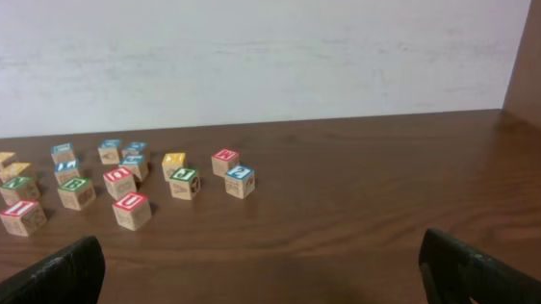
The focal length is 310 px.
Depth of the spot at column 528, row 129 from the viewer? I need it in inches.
23 in

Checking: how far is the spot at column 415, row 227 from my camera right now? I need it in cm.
36 cm

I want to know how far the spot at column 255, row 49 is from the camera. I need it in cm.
56 cm

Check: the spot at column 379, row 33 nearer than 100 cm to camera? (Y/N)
Y

